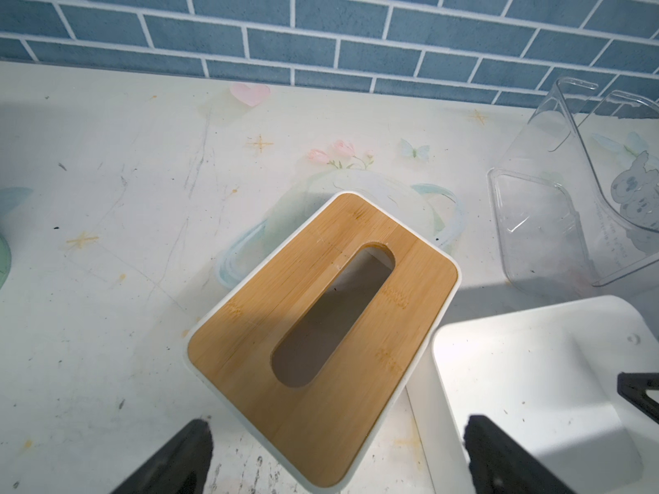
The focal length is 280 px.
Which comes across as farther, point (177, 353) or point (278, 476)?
point (177, 353)

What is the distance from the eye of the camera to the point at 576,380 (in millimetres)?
222

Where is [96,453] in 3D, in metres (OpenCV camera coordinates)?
(-0.150, 0.124, 0.175)

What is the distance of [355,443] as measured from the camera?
144 mm

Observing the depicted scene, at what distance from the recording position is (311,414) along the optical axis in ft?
0.489

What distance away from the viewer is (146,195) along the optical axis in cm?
28.2

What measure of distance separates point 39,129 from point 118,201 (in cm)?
13.5

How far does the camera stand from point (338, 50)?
40.2cm

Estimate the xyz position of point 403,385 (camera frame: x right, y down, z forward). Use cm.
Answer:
(4.4, 7.8, 16.0)

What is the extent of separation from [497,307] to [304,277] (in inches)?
7.69

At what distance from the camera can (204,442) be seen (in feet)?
0.280

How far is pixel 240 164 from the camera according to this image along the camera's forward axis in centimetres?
31.6

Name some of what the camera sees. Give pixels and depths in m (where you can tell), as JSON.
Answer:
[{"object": "clear plastic bin", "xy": [636, 205]}, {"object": "bamboo-lidded white box", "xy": [250, 341], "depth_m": 0.166}]

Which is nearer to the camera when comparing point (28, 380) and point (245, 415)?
point (245, 415)

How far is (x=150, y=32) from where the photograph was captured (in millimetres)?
379

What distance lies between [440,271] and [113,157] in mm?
340

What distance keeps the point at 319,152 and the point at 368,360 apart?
248 millimetres

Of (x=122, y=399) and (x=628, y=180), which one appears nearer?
(x=122, y=399)
